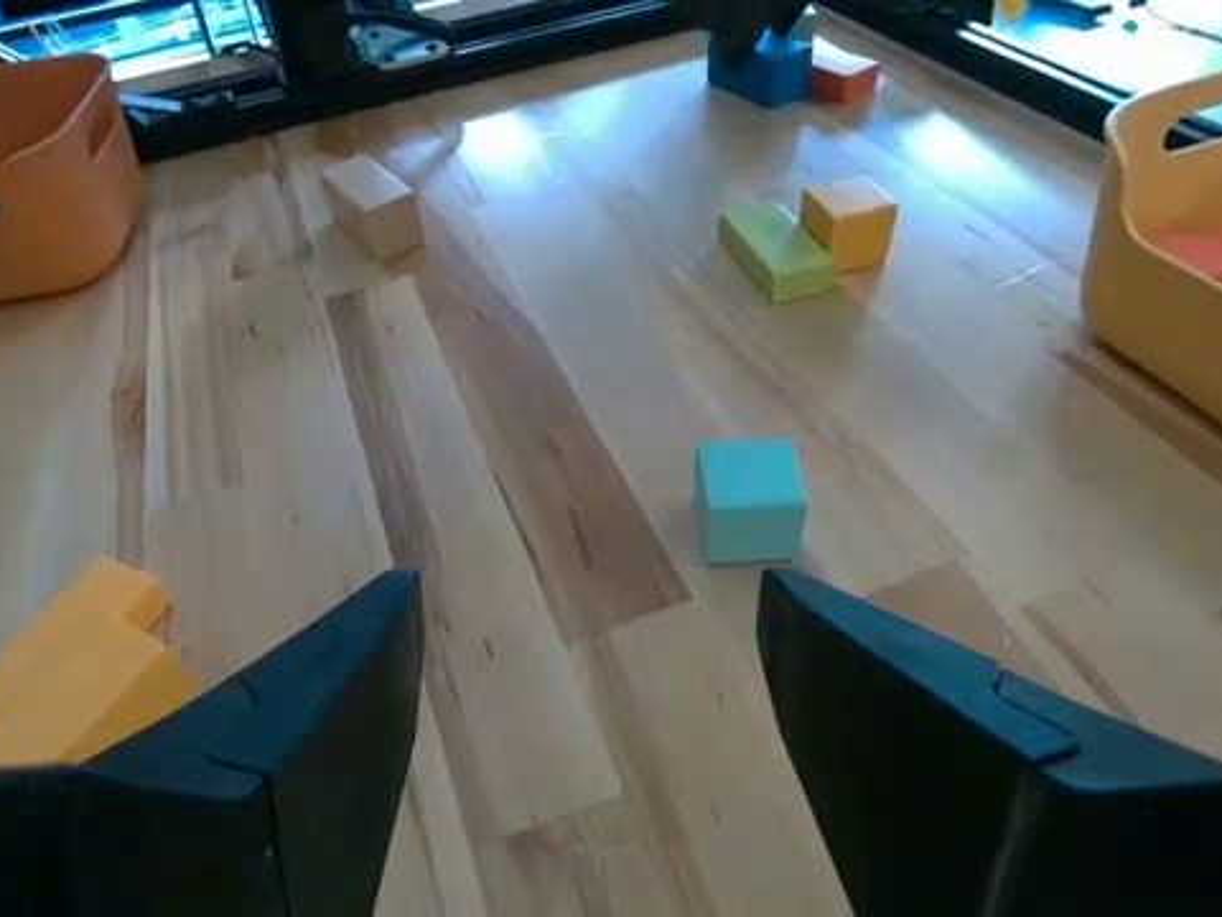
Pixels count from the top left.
1. Does a 70 mm opening suffice to grasp the teal cube across its width? (yes/no)
yes
